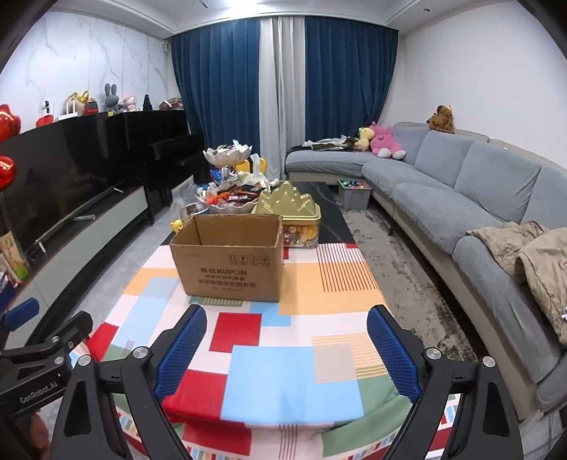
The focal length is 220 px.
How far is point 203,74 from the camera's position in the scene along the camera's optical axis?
2268 mm

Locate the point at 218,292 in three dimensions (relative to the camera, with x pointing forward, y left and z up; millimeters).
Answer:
(482, 150, -143)

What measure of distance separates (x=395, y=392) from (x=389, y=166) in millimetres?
1872

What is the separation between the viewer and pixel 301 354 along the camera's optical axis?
1.185 feet

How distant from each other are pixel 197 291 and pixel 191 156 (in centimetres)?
222.5

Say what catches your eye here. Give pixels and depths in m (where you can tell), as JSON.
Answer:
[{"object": "grey storage bin", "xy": [354, 193], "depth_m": 1.865}, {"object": "beige blanket", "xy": [529, 254]}, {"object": "grey sofa", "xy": [465, 195], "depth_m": 1.191}]

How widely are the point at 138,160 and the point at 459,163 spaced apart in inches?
105.87

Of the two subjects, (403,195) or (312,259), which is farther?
(403,195)

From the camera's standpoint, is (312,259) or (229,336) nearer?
(229,336)

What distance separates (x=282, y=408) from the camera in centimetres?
26.5

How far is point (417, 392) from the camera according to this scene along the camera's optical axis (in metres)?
0.06

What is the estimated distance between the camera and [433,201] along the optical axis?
99.8 centimetres

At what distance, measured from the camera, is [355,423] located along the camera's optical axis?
0.23 m

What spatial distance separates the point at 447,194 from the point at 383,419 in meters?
1.41

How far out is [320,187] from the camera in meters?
1.24

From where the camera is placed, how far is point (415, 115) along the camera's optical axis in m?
2.16

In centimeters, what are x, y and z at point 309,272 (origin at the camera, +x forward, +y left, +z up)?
(57.7, -6.9, -11.2)
